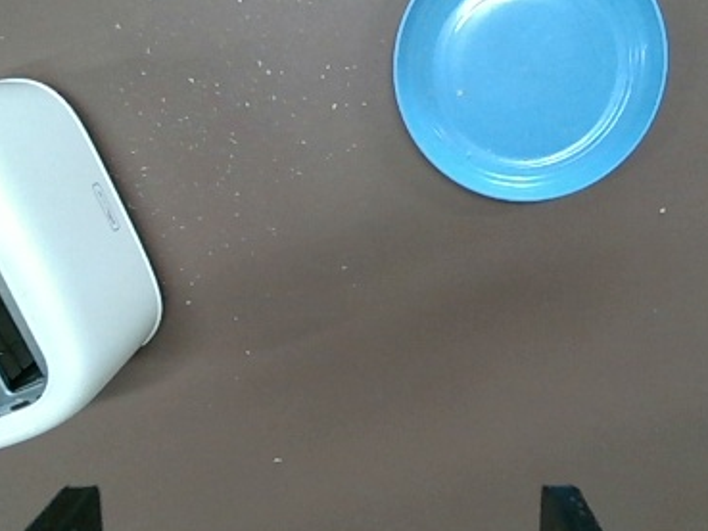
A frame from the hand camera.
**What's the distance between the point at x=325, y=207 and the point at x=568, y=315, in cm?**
~21.6cm

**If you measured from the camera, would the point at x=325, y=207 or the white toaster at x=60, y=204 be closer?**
the white toaster at x=60, y=204

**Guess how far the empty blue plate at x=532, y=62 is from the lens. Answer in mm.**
~541mm

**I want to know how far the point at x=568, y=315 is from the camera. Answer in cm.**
~60.3cm

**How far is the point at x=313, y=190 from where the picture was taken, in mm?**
~584mm

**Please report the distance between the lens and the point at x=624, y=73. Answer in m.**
~0.535m

